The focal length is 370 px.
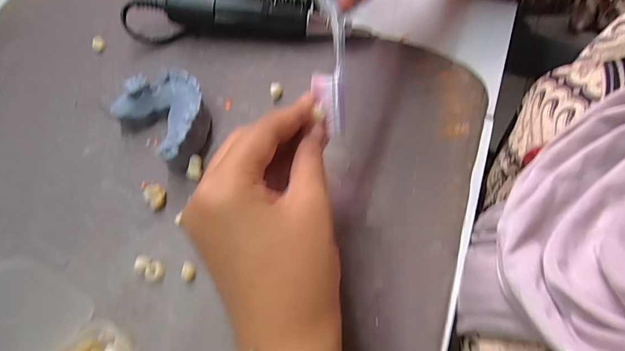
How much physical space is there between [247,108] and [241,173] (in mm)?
128

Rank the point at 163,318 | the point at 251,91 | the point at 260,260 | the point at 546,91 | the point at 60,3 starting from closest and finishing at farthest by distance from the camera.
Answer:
the point at 260,260 < the point at 163,318 < the point at 546,91 < the point at 251,91 < the point at 60,3

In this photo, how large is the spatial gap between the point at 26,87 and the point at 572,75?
0.373 m

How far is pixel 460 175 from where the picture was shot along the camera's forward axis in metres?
0.258

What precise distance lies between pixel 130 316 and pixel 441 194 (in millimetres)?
208

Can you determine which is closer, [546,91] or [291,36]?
[546,91]

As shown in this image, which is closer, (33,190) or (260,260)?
(260,260)

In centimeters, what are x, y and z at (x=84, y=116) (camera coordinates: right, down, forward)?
(-16.3, -4.2, 26.9)

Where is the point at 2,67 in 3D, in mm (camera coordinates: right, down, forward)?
(-234, -82, 286)

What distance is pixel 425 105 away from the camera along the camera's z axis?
28.5 cm

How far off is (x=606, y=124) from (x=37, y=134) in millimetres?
347

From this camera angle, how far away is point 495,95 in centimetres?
29.1

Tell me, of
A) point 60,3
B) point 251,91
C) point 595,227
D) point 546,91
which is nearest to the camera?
point 595,227

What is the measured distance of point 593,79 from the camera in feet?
0.720

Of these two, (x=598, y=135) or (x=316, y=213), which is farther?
(x=598, y=135)

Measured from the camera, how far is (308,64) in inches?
11.50

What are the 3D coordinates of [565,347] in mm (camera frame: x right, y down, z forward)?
(91, 62, 131)

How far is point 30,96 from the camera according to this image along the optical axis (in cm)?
27.6

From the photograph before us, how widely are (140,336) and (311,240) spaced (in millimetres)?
124

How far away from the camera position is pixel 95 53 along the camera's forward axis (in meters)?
0.295

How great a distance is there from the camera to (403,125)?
0.278 m

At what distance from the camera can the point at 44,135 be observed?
0.857ft

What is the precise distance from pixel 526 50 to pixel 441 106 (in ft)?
0.932
